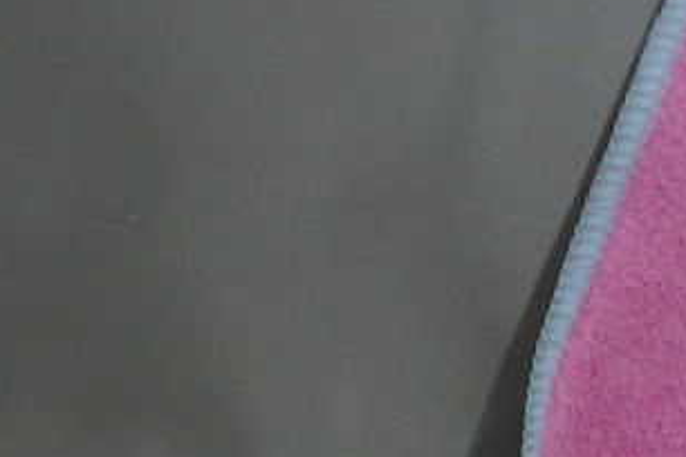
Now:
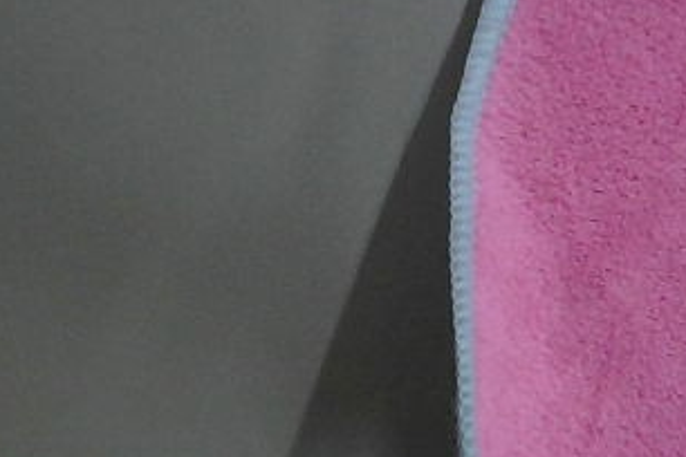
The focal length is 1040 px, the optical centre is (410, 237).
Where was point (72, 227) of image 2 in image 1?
[212, 282]
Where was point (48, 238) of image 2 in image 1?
[186, 294]
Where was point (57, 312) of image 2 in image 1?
[195, 373]
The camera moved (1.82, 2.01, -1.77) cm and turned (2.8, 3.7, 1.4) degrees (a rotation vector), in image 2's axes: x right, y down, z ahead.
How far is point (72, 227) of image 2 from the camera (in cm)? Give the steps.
In image 1: (212, 282)
Lens distortion: small
Corrected for the turn = (212, 282) rotated by (-2.8, -3.7, -1.4) degrees = (142, 340)
Parallax in y = 340 - 227 = 113 px
Pixels from centre = 340 - 237 = 103 px
Depth = (focal length × move down - pixels from centre × move ahead) / parallax = (1040 × 2.01 - 103 × (-1.77)) / 113 = (2090.4 - (-182.31)) / 113 = 2272.71 / 113 = 20.1 cm
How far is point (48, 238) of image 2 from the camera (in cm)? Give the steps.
In image 1: (186, 294)
Lens distortion: small
Corrected for the turn = (186, 294) rotated by (-2.8, -3.7, -1.4) degrees = (116, 353)
Parallax in y = 353 - 238 = 115 px
Pixels from centre = 353 - 237 = 116 px
Depth = (focal length × move down - pixels from centre × move ahead) / parallax = (1040 × 2.01 - 116 × (-1.77)) / 115 = (2090.4 - (-205.32)) / 115 = 2295.72 / 115 = 20.0 cm
